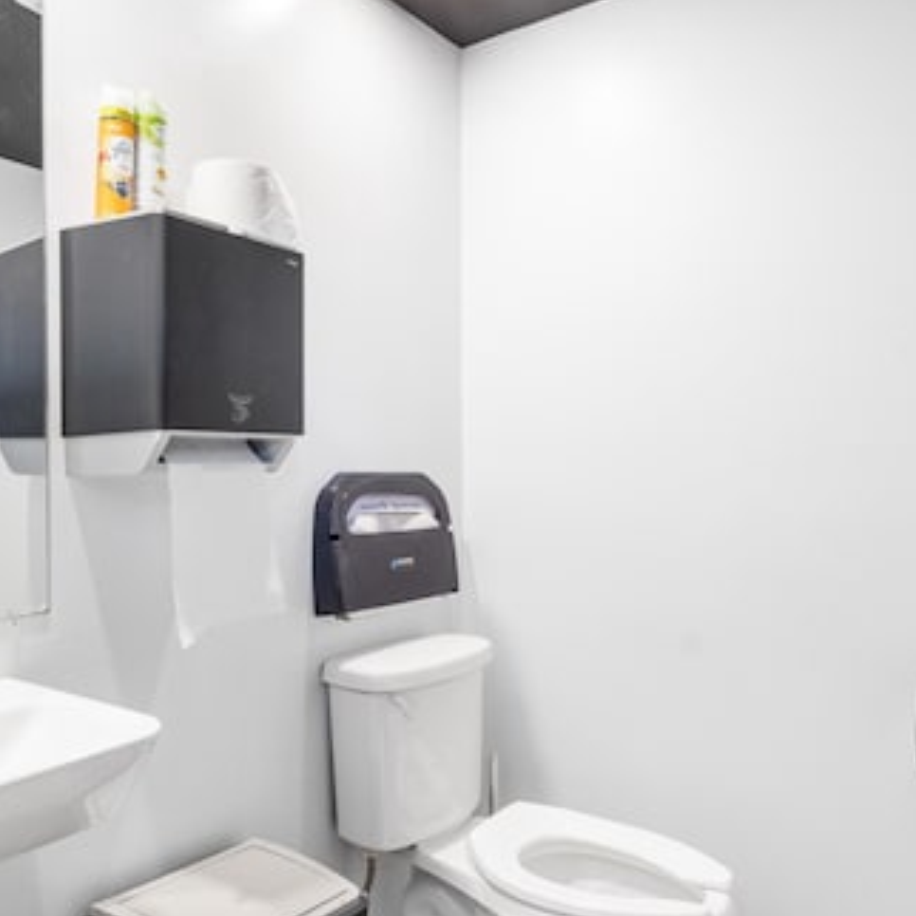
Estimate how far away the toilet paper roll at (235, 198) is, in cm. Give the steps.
Edges: (186, 186), (296, 217)
True size ≈ 19.2 cm
Size in the image = √((296 − 186)² + (217 − 186)²) = 114 px
Focal length ≈ 880 px
Distance = focal length × true size ÷ size in the image = 880 × 19.2 ÷ 114 = 148.2 cm
